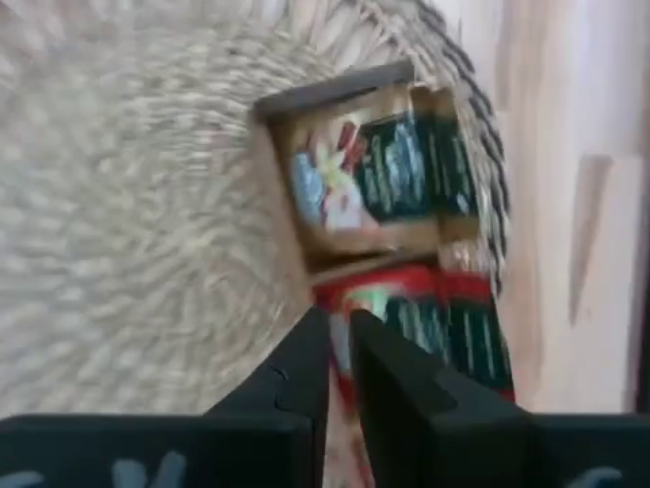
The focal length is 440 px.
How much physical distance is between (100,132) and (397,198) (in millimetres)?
161

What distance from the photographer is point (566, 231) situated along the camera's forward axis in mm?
270

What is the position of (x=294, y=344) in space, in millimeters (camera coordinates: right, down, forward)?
(-6, 19, 82)

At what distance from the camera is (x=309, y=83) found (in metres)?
0.24

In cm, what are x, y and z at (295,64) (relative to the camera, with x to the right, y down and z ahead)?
(-1.6, -9.7, 23.6)

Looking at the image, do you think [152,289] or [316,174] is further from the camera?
[152,289]

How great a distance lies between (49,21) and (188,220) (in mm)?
125

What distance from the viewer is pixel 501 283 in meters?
0.27

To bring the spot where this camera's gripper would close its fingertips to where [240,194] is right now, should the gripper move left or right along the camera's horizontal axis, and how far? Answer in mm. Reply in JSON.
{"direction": "left", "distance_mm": 50}

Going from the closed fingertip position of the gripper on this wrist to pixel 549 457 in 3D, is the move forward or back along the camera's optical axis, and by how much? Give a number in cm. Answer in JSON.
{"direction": "back", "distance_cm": 7.3}

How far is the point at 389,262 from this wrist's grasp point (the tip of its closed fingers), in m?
0.08

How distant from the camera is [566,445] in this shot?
37mm

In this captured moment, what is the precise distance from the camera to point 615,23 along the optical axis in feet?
0.86

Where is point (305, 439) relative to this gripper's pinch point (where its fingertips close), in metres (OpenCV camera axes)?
(-0.005, 0.001, -0.064)

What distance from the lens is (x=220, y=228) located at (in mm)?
238

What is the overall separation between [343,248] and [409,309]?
1.44 inches

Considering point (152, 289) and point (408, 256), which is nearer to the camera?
point (408, 256)

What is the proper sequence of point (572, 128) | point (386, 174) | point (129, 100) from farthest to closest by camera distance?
1. point (572, 128)
2. point (129, 100)
3. point (386, 174)

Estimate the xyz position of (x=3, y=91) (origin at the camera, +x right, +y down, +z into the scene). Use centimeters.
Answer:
(-16.9, -8.0, 21.7)

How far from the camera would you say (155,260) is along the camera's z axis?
23.5 centimetres

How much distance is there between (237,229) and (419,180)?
0.349 feet

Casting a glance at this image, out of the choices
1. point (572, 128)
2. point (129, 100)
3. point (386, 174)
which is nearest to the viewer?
point (386, 174)

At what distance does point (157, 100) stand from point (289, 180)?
0.317 ft

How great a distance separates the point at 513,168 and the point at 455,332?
0.415ft

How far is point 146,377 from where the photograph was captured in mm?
240

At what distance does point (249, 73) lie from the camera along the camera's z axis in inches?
9.18

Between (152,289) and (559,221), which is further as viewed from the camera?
(559,221)
